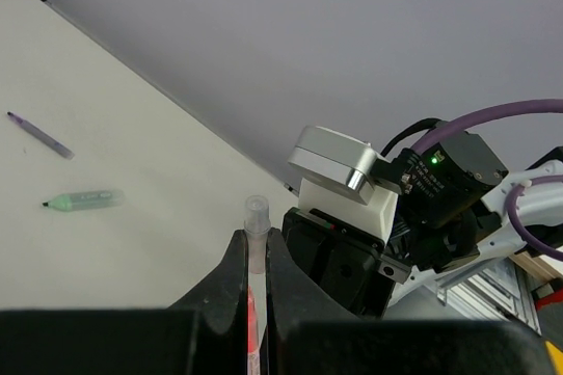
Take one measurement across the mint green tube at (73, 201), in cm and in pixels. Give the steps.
Real size ≈ 10.4 cm
Opposite edges: (43, 204), (123, 197)
Apparent size = √((123 − 43)² + (204 − 197)²) = 80 px
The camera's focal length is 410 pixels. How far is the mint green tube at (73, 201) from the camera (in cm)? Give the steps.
Depth = focal length × real size / apparent size = 410 × 10.4 / 80 = 53.3 cm
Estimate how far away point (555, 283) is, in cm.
100.7
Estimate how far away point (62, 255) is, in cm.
48.5
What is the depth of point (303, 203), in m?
0.26
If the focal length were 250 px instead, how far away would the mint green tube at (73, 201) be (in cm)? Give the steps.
Depth = focal length × real size / apparent size = 250 × 10.4 / 80 = 32.5 cm
